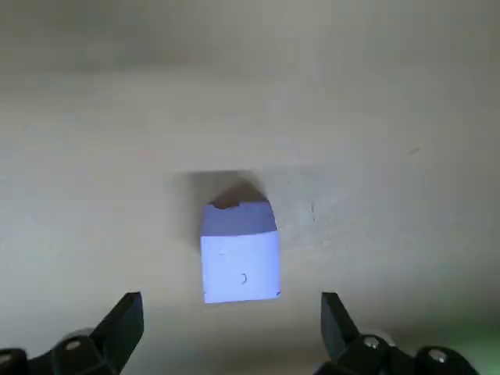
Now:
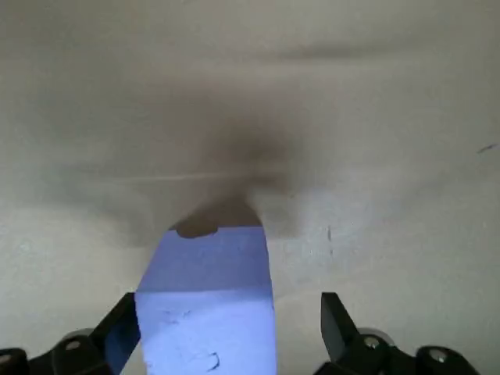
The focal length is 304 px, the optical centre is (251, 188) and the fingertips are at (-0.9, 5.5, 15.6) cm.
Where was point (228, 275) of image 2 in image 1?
[253, 228]
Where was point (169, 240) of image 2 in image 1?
[209, 210]
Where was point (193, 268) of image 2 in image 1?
[230, 225]
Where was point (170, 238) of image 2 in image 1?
[210, 209]
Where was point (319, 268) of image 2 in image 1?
[306, 230]
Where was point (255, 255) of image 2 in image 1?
[267, 218]
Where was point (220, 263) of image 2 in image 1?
[246, 222]
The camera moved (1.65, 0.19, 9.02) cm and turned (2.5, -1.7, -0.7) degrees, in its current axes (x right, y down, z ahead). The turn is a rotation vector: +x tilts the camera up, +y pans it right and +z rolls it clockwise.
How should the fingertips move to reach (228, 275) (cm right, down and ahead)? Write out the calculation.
In image 1: (253, 228)
Lens distortion: small
Without the rotation = (253, 228) rotated by (-2.5, 1.7, 0.7) degrees = (261, 242)
Parallax in x = 261 − 228 = 33 px
Pixels from centre = 261 − 251 = 10 px
Depth = (focal length × move right − pixels from centre × move ahead) / parallax = (304 × 1.65 − 10 × 9.02) / 33 = (501.6 − 90.2) / 33 = 411.4 / 33 = 12.5 cm
Right of the camera = (x − centre x) × depth / focal length = (228 − 251) × 12.5 / 304 = -0.9 cm
Down from the camera = (y − centre y) × depth / focal length = (275 − 188) × 12.5 / 304 = 3.6 cm
Offset = (right, down, depth) − fingertips = (-0.9, 3.6, 12.5) − (-0.9, 5.5, 15.6) = (0.0, -1.9, -3.1) cm
Would the fingertips close on that exact spot? no
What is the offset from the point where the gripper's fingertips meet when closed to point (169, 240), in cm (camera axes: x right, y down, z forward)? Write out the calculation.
In image 1: (209, 210)
Lens distortion: small
Without the rotation = (209, 210) rotated by (-2.5, 1.7, 0.7) degrees = (218, 223)
Parallax in x = 218 − 169 = 49 px
Pixels from centre = 218 − 251 = -33 px
Depth = (focal length × move right − pixels from centre × move ahead) / parallax = (304 × 1.65 − (-33) × 9.02) / 49 = (501.6 − (-297.66)) / 49 = 799.26 / 49 = 16.3 cm
Right of the camera = (x − centre x) × depth / focal length = (169 − 251) × 16.3 / 304 = -4.4 cm
Down from the camera = (y − centre y) × depth / focal length = (240 − 188) × 16.3 / 304 = 2.8 cm
Offset = (right, down, depth) − fingertips = (-4.4, 2.8, 16.3) − (-0.9, 5.5, 15.6) = (-3.5, -2.7, 0.7) cm
Would the fingertips close on that exact spot? no
